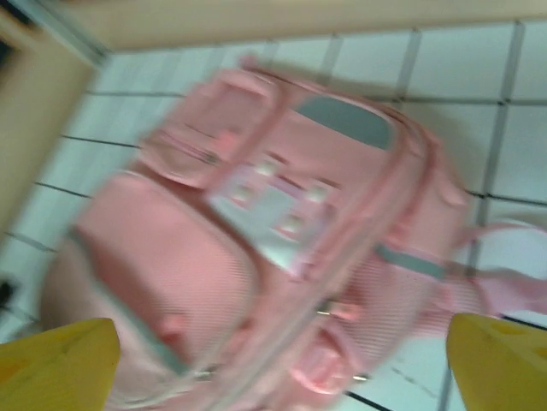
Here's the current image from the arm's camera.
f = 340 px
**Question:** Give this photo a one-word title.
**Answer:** Backpack

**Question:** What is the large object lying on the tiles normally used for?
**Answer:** It is used for carrying belongings such as books on your back.

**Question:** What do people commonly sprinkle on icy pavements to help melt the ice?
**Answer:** Salt

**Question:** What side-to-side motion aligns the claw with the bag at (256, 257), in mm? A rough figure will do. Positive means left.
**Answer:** 16

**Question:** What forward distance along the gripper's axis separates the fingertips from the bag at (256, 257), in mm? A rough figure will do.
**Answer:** 161

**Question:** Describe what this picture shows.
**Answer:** A blurry pink backpack with grey trim lies on a white tiled surface, with a yellow gripper finger at each lower corner.

